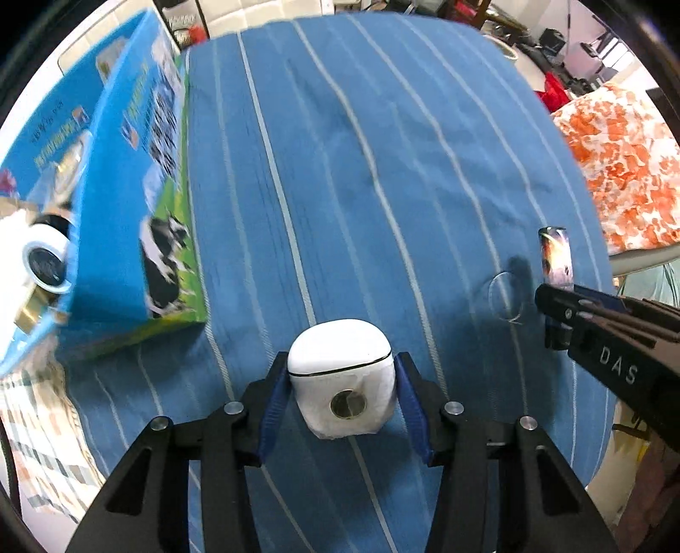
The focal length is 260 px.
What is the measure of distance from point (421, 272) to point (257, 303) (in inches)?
4.29

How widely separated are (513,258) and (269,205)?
186 millimetres

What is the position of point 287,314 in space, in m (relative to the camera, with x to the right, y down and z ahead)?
(-0.035, 0.016, 0.162)

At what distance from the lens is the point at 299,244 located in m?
0.166

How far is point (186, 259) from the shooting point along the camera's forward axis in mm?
145

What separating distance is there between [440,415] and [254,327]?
4.93 inches

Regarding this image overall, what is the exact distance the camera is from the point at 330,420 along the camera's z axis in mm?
104

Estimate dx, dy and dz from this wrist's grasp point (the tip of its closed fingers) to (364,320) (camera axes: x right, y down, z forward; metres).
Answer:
(0.014, -0.015, 0.033)

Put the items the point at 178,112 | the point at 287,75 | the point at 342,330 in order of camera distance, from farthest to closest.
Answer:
the point at 287,75 → the point at 178,112 → the point at 342,330

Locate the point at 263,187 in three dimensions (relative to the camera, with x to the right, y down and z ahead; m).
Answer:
(-0.056, -0.072, 0.168)

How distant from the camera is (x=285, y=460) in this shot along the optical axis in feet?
0.502

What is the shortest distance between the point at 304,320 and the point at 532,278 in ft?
0.589

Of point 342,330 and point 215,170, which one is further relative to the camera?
point 215,170

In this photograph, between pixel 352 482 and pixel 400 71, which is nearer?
pixel 352 482

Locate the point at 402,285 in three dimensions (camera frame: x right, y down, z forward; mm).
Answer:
(39, -3, 166)

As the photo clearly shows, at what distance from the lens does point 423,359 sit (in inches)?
6.40

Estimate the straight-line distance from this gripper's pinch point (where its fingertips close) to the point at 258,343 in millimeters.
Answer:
62

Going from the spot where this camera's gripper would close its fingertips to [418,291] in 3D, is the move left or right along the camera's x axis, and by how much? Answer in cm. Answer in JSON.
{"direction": "right", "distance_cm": 5.0}

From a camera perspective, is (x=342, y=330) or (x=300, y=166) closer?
(x=342, y=330)

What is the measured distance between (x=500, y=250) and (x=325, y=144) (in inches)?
6.04

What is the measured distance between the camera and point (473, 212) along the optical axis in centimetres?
17.2

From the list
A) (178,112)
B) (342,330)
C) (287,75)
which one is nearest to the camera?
(342,330)

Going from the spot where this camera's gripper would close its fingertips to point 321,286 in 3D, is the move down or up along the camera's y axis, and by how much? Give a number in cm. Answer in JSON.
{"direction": "up", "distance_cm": 3.7}

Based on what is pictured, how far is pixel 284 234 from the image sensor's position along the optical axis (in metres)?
0.166

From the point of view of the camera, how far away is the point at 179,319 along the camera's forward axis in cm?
12.0

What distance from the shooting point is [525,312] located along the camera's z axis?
0.167m
